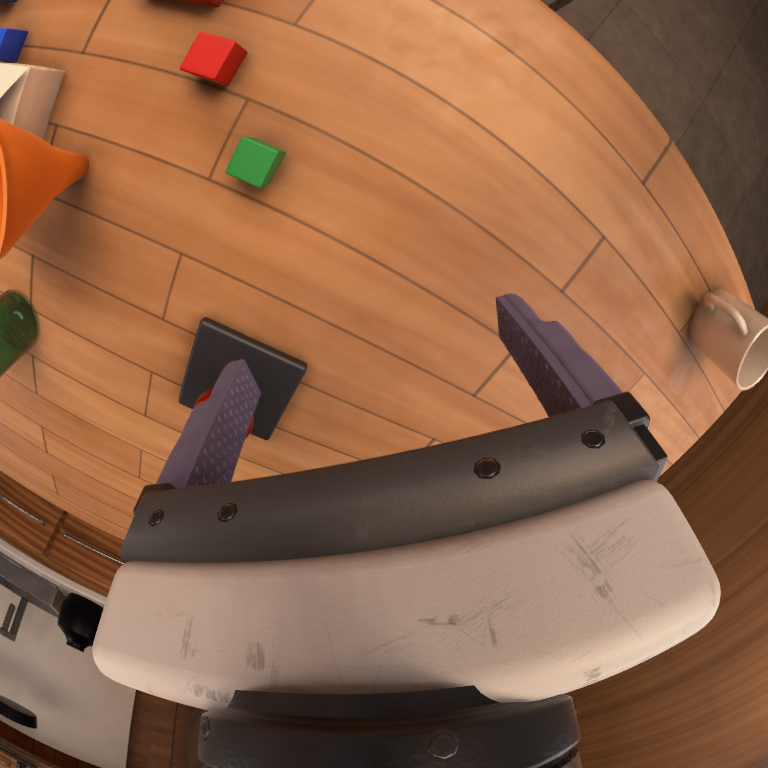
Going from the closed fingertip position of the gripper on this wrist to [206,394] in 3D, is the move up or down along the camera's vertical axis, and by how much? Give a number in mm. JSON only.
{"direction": "down", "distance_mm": 25}

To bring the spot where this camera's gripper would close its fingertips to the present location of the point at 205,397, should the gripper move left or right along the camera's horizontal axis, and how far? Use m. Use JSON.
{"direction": "left", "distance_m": 0.143}

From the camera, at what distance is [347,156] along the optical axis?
22.9 centimetres

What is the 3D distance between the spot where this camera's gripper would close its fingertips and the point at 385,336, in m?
0.173

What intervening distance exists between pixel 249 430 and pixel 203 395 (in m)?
0.051

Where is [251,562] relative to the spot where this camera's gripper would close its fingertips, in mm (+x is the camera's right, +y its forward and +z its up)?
(-17, -97, -47)

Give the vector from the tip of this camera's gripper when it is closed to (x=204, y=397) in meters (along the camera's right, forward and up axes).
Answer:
(-0.144, 0.124, -0.027)

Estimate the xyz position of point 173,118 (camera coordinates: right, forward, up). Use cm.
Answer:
(-16.4, 19.2, 20.7)

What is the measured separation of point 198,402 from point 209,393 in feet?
0.042

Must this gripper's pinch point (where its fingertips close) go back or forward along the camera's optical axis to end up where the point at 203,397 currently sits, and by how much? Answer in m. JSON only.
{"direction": "forward", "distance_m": 0.124}

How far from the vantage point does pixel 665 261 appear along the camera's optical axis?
0.281 m

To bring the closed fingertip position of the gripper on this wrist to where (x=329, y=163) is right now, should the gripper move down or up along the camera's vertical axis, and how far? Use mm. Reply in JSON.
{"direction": "up", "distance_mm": 148}

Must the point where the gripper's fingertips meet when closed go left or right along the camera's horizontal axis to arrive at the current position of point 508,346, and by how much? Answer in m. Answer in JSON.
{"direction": "right", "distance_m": 0.056}

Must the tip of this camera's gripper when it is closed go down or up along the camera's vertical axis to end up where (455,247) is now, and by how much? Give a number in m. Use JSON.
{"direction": "up", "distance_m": 0.096}

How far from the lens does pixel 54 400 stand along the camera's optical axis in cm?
33.8

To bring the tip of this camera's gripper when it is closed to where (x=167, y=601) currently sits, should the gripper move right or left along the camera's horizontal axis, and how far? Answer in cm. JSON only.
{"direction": "left", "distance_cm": 3.3}

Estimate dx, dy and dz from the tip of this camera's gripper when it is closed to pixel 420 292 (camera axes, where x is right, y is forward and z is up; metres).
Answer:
(0.037, 0.147, 0.062)

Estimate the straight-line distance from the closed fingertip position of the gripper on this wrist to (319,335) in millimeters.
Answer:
176

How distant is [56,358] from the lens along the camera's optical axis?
0.997 feet
